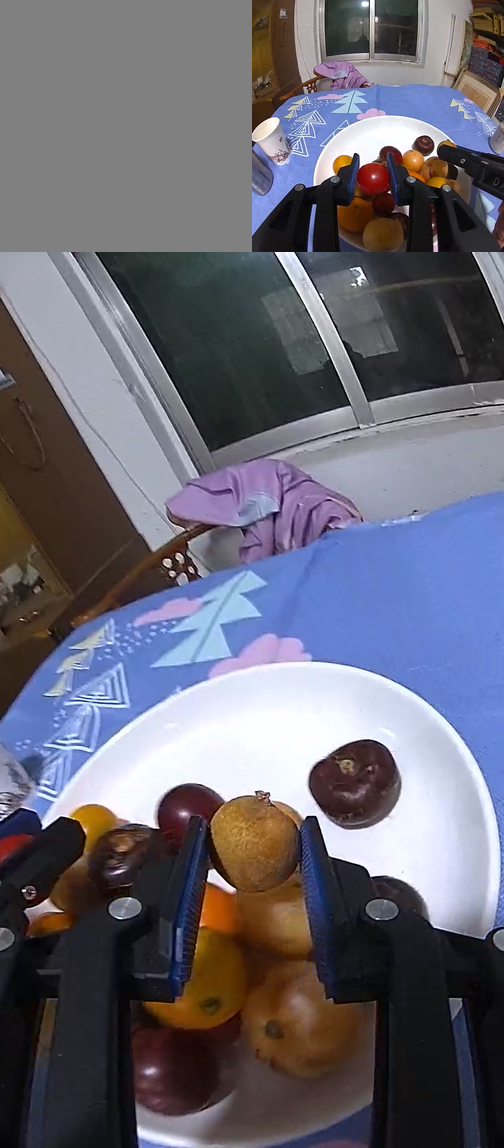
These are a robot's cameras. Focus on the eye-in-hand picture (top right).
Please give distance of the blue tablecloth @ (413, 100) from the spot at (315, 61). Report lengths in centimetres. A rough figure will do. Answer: Roughly 113 cm.
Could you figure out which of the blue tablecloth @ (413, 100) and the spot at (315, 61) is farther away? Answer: Probably the spot at (315, 61).
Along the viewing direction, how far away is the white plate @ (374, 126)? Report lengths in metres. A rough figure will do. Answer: Close to 0.25 m.
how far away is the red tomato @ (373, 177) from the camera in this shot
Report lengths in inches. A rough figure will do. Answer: About 4 in from the camera.
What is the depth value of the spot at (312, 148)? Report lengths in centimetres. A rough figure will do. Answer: Roughly 22 cm from the viewpoint.
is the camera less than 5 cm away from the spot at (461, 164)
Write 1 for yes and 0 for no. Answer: 0
